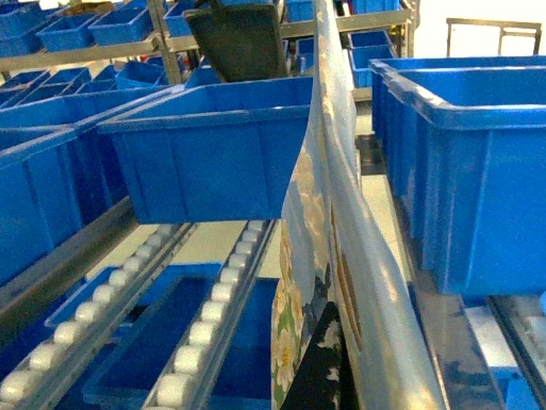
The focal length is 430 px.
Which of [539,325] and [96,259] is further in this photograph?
[96,259]

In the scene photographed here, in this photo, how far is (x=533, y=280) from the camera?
375 millimetres

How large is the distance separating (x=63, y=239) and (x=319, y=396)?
2.114 feet

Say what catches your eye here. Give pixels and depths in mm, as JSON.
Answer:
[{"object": "roller tracks", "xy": [198, 341], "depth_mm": 416}]

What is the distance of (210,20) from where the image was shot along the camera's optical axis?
1675 mm

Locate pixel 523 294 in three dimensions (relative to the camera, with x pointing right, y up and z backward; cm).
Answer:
(23.7, -8.5, -38.8)

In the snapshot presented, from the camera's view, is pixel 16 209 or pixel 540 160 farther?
pixel 16 209

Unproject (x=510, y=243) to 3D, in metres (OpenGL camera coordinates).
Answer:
(0.208, -0.033, -0.360)

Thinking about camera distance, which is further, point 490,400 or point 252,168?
point 252,168

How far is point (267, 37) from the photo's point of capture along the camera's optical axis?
165.6 cm

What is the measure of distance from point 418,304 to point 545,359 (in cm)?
10.9

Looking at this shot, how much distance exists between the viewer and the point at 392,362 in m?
0.07

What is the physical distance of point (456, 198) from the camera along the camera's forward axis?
347 mm

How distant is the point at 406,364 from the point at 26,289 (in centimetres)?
55.5

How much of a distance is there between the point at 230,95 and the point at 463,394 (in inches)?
32.88

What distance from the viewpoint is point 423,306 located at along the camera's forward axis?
14.56 inches

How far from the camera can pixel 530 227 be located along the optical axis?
13.85 inches

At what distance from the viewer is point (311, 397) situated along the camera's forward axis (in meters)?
0.07
